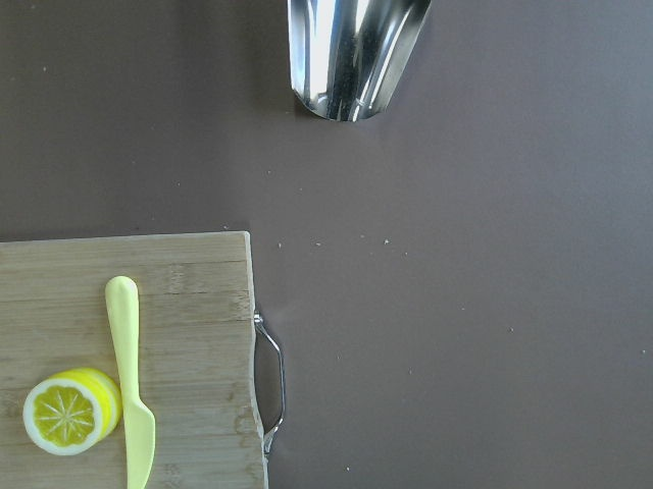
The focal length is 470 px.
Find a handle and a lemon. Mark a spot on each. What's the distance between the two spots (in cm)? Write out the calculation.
Handle: at (120, 292), depth ≈ 33.7 cm
Lemon: at (73, 408), depth ≈ 33.7 cm
Offset across the image ≈ 8.9 cm
Depth offset = 33.7 − 33.7 = 0.0 cm
Total distance = √(offset across the image² + depth offset²) = √(8.9² + 0.0²) = 8.9 cm
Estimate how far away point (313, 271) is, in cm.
36.1
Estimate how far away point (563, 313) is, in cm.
37.0
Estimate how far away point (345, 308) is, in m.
0.366
